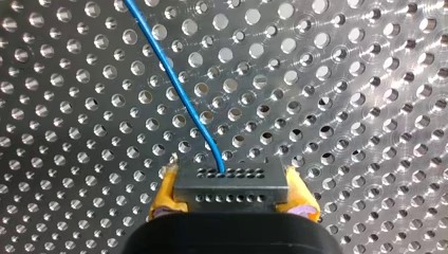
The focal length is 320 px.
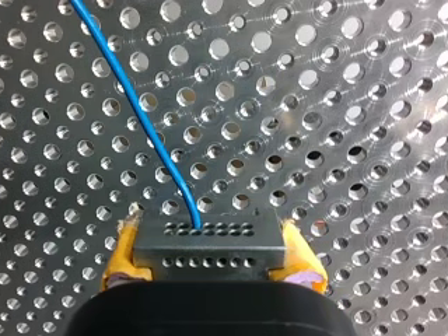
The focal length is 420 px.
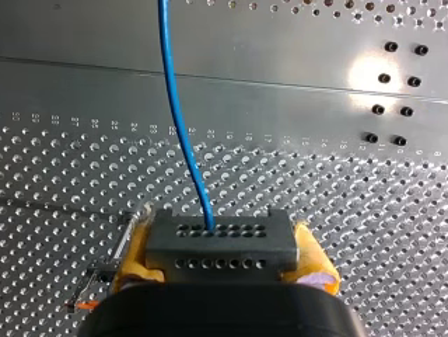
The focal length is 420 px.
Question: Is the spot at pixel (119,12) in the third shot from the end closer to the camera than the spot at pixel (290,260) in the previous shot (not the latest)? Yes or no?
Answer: no

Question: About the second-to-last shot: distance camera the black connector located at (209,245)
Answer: 11.6cm

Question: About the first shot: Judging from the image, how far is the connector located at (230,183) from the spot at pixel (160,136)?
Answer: 12.5cm

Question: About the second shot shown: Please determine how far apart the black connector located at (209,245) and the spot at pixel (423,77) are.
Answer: 14.1cm

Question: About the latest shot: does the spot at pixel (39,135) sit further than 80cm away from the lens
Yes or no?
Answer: no

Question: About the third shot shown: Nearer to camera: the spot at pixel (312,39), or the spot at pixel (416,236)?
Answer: the spot at pixel (312,39)

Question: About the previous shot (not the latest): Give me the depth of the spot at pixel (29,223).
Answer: 24.8cm

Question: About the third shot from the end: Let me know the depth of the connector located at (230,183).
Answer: 11.8cm

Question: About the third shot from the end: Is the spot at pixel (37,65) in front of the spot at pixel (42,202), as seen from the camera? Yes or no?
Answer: yes

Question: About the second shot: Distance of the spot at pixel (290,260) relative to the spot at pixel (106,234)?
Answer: 15.5cm

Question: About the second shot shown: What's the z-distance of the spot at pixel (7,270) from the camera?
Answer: 26.3cm

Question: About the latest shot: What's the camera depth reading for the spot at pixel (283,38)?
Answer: 41.4cm

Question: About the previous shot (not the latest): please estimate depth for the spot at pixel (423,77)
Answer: 19.9cm

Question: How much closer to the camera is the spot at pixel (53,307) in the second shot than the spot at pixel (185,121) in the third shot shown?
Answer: 16.5cm

